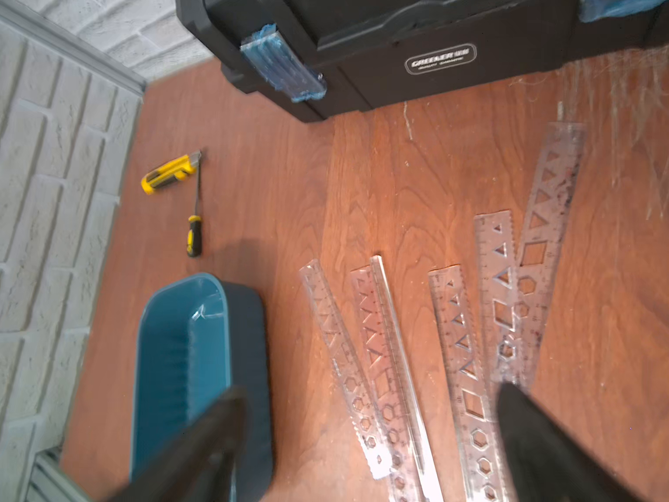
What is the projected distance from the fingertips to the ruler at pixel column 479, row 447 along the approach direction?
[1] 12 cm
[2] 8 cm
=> [2]
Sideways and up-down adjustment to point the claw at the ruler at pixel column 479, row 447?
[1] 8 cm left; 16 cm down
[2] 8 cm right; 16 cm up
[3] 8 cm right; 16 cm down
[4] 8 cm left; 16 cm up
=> [3]
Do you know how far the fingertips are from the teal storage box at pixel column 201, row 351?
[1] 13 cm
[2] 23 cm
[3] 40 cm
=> [3]
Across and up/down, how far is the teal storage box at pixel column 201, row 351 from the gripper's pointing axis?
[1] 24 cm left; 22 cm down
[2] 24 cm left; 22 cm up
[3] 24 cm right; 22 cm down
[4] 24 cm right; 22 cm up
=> [1]
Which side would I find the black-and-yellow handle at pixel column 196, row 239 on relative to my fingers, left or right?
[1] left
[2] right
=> [1]
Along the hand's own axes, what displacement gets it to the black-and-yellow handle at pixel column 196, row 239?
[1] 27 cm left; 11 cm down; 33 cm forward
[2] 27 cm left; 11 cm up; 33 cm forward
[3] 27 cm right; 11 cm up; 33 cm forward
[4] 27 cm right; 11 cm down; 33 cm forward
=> [1]
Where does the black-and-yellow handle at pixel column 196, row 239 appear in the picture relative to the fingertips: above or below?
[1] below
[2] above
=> [2]
